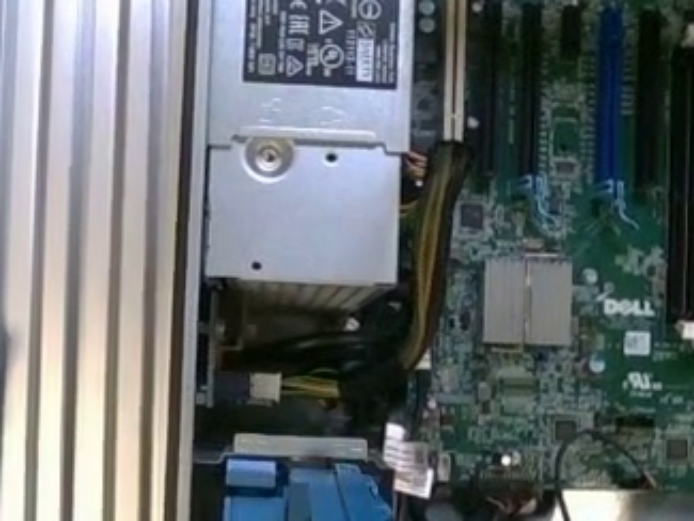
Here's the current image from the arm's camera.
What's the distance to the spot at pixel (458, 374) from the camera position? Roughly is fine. 42 centimetres
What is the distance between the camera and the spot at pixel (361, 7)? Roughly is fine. 28 centimetres
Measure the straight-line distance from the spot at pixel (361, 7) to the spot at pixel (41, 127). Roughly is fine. 22 centimetres
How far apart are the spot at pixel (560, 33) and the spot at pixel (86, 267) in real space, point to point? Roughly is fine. 27 centimetres
